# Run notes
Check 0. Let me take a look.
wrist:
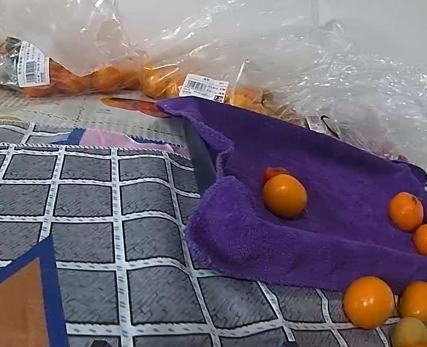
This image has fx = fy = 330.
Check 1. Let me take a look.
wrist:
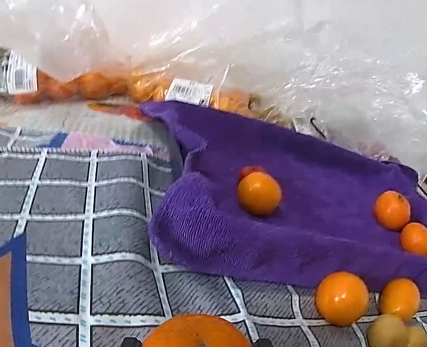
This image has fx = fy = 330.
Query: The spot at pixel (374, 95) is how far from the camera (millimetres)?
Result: 421 mm.
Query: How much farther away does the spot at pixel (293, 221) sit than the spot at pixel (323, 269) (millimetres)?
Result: 69 mm.
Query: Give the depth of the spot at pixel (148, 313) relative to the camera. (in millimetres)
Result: 142 mm.
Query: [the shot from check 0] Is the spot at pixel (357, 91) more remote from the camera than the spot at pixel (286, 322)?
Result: Yes.
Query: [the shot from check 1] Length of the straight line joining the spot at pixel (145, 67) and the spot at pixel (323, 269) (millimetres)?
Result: 344 mm.
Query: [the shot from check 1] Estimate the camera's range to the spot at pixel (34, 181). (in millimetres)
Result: 211 mm.
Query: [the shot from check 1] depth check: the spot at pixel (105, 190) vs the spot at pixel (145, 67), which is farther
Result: The spot at pixel (145, 67).
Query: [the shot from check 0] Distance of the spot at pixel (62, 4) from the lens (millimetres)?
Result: 246 mm.
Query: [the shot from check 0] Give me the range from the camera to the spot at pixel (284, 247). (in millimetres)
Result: 172 mm.
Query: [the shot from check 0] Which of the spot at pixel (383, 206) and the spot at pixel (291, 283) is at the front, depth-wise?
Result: The spot at pixel (291, 283).
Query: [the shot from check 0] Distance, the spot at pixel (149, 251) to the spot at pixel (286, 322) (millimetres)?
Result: 83 mm.
